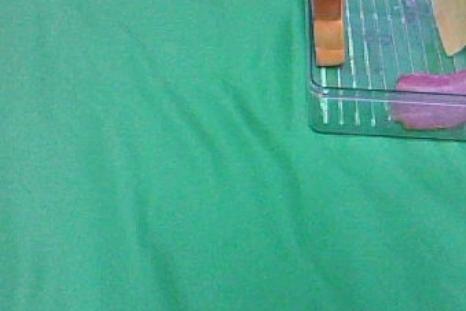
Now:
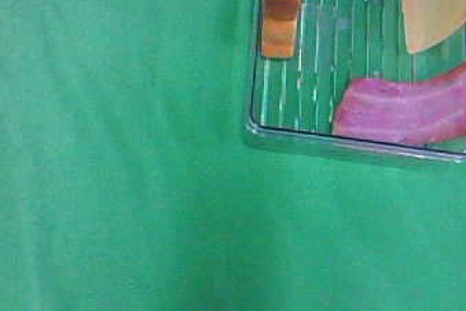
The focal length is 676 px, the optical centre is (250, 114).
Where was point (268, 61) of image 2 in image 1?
[324, 68]
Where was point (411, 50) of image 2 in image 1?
[450, 53]
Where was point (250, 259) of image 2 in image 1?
[329, 219]
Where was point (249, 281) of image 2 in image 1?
[330, 237]
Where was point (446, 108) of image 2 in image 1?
out of view
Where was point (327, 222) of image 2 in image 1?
[397, 187]
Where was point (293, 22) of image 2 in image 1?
[340, 20]
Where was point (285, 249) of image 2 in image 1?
[360, 210]
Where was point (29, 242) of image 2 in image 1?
[127, 213]
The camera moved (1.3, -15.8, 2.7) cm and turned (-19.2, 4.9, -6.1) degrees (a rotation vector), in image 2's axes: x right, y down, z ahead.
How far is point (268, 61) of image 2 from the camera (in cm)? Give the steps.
In image 1: (324, 68)
Lens distortion: small
Without the rotation = (324, 68) rotated by (19.2, -4.9, 6.1) degrees = (287, -167)
Shift in y = -167 - 61 = -228 px
Pixels from centre = -167 - 114 = -281 px
Depth = (focal length × move down - pixels from centre × move ahead) / shift = (676 × (-15.8) - (-281) × 2.7) / (-228) = (-10680.8 - (-758.7)) / (-228) = -9922.1 / (-228) = 43.5 cm
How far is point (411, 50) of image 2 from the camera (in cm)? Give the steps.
In image 1: (450, 53)
Lens distortion: small
Without the rotation = (450, 53) rotated by (19.2, -4.9, 6.1) degrees = (421, -166)
Shift in y = -166 - 50 = -216 px
Pixels from centre = -166 - 114 = -280 px
Depth = (focal length × move down - pixels from centre × move ahead) / shift = (676 × (-15.8) - (-280) × 2.7) / (-216) = (-10680.8 - (-756)) / (-216) = -9924.8 / (-216) = 45.9 cm
